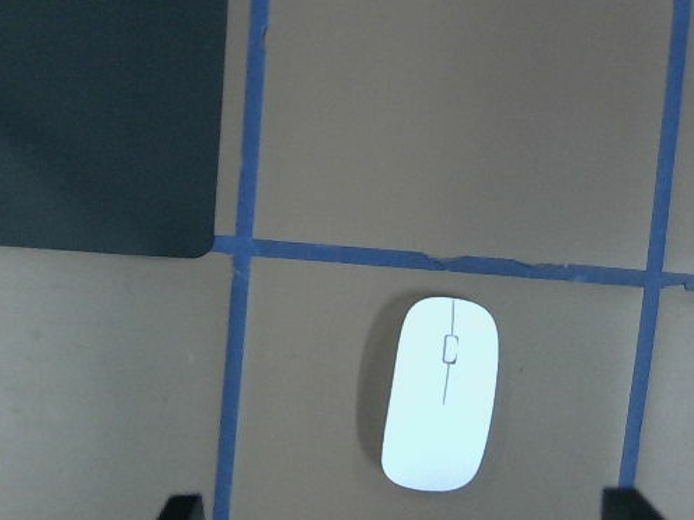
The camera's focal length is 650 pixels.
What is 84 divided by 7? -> 84 divided by 7 is 12.
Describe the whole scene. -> A white computer mouse rests on a plain greyish-brown surface marked with a grid of blue lines. Part of a dark, flat mat covers the upper left corner. Two dark gripper tips show at the bottom edge.
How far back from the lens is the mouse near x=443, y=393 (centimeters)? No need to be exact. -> 36 centimetres or so.
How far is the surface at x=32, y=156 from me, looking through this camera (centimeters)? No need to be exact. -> 36 centimetres.
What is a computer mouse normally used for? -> It is used to move the pointer and click on things on a computer screen.
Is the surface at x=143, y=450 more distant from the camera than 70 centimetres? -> no
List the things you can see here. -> A white mouse, a dark mat, blue lines and gripper tips.
